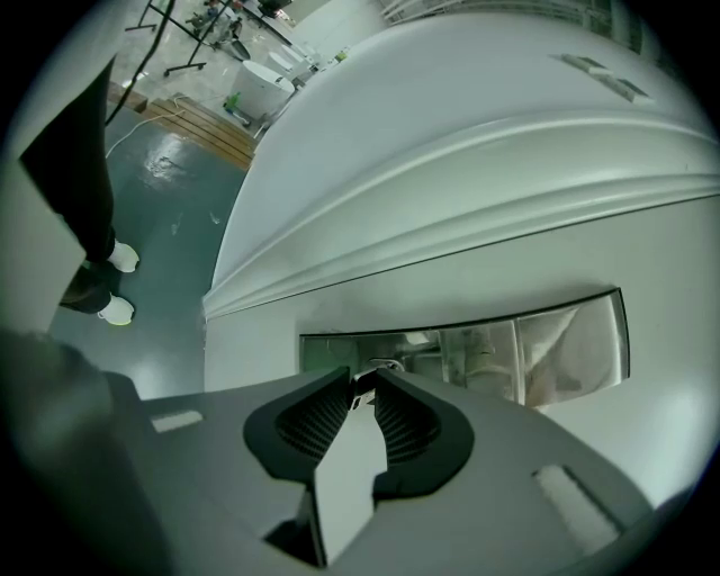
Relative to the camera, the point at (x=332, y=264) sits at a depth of 20 centimetres.
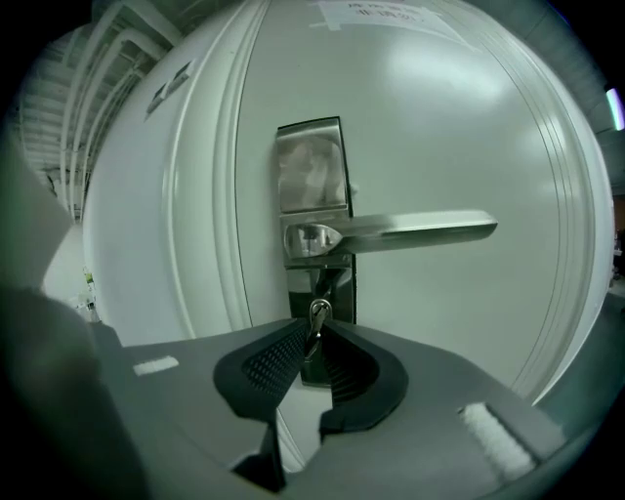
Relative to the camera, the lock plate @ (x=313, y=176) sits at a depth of 12 centimetres.
